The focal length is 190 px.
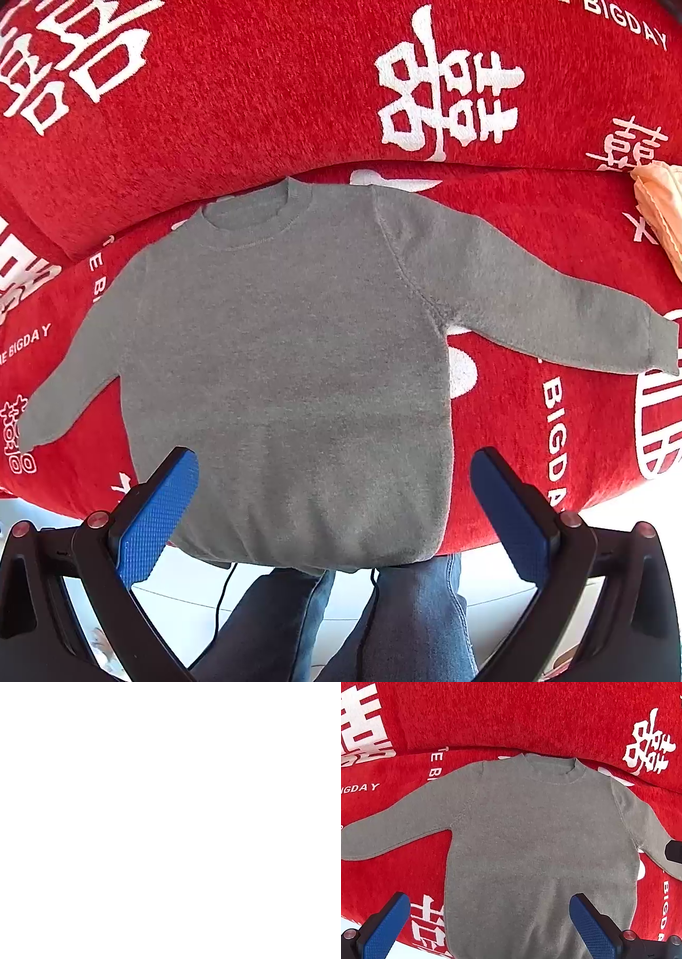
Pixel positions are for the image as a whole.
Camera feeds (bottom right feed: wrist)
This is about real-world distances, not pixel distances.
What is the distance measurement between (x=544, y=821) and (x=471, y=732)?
267mm

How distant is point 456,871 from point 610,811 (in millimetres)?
362

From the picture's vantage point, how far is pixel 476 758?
472 mm

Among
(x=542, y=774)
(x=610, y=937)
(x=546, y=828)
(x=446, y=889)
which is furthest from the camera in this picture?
(x=542, y=774)

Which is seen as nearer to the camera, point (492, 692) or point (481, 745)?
point (492, 692)

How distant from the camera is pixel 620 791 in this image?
433mm

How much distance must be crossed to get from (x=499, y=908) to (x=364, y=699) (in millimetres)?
616

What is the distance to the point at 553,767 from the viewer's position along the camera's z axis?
452mm

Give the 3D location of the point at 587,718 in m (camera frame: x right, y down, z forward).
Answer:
(0.170, -0.224, 0.353)

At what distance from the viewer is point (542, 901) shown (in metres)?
0.316

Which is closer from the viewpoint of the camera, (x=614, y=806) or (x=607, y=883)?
(x=607, y=883)

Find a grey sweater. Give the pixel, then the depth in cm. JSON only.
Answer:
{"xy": [536, 850], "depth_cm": 35.5}

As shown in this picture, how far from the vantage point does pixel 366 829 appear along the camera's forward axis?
0.383 meters

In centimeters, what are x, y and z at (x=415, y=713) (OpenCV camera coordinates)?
(-22.3, -27.2, 37.4)

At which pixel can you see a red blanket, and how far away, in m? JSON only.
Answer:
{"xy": [517, 705], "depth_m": 0.350}

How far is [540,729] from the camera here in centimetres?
39.3

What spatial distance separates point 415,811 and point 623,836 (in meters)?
0.478

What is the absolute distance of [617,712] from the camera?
1.079 ft

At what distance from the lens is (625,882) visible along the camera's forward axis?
13.08 inches
